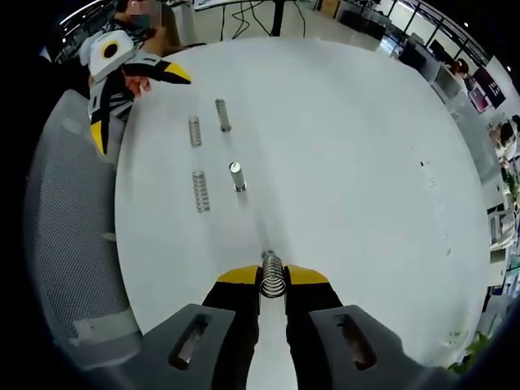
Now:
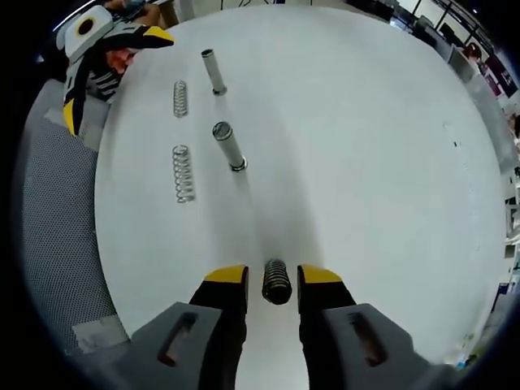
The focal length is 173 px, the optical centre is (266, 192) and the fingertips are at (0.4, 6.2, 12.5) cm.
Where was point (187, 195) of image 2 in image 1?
[204, 207]
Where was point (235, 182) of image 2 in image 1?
[238, 199]
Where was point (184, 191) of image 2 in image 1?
[202, 204]
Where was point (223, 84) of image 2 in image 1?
[229, 124]
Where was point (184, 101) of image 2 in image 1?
[198, 133]
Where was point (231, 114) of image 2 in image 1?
[237, 148]
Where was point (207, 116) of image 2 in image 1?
[216, 147]
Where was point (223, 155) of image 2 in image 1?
[232, 181]
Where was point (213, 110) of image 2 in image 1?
[221, 143]
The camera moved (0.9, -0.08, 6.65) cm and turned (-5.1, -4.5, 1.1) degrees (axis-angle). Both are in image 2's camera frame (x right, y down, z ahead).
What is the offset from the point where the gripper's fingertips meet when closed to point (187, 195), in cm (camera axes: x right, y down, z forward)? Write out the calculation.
In image 1: (204, 207)
Lens distortion: too large to triangulate
Depth by eye ≈ 14.1 cm
Right of the camera ≈ -7.0 cm
Down from the camera ≈ 0.3 cm
From the fingertips = (right, down, depth) − fingertips = (-7.0, 0.3, 14.1) − (0.4, 6.2, 12.5) = (-7.4, -5.9, 1.6) cm
Is that point where the fingertips would close? no
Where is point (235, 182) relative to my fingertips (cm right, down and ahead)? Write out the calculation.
In image 1: (238, 199)
Lens distortion: small
With the camera's turn undone = (238, 199) rotated by (5.1, 4.5, -1.1) degrees = (252, 184)
Disparity in x = 252 − 235 = 17 px
Pixels from centre = 252 − 266 = -14 px
Depth = (focal length × move right − pixels from centre × move ahead) / disparity = (173 × 0.9 − (-14) × 6.65) / 17 = (155.7 − (-93.1)) / 17 = 248.8 / 17 = 14.6 cm
Right of the camera = (x − centre x) × depth / focal length = (235 − 266) × 14.6 / 173 = -2.6 cm
Down from the camera = (y − centre y) × depth / focal length = (182 − 192) × 14.6 / 173 = -0.8 cm
From the fingertips = (right, down, depth) − fingertips = (-2.6, -0.8, 14.6) − (0.4, 6.2, 12.5) = (-3.0, -7.0, 2.1) cm
Is that point where the fingertips would close? no
